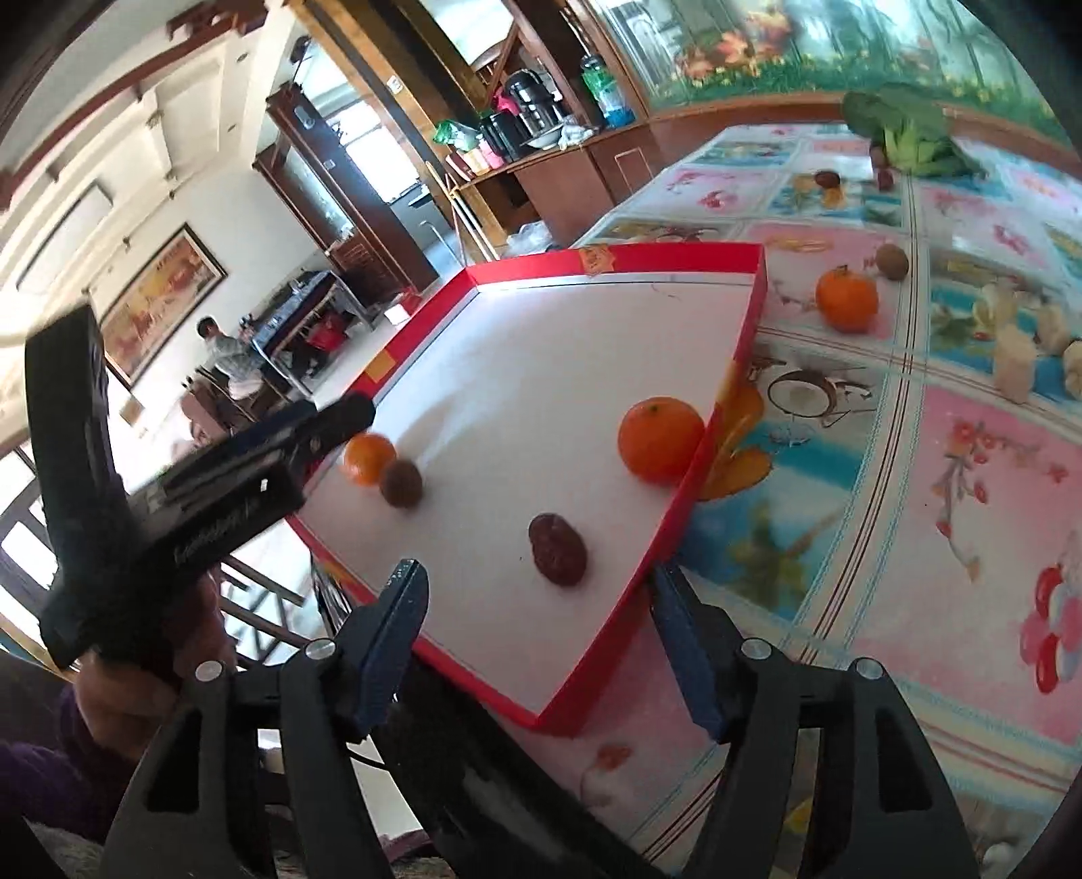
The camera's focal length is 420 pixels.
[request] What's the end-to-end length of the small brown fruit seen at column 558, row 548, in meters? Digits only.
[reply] 0.029
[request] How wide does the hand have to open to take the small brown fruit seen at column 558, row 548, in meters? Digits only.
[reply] 0.020
